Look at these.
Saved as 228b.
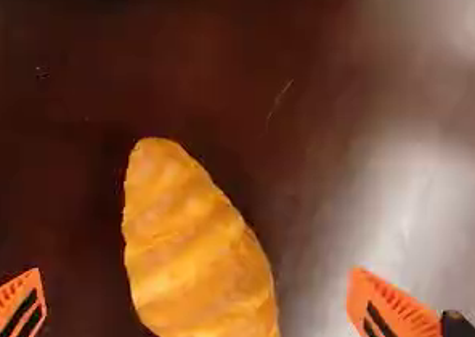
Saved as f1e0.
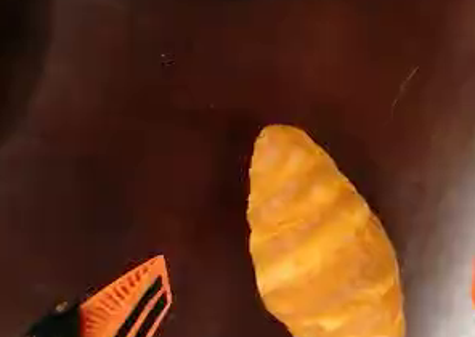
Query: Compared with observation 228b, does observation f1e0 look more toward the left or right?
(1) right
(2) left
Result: (2)
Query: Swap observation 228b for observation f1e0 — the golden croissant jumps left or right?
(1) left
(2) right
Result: (2)
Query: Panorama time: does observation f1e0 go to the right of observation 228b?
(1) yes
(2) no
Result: (2)
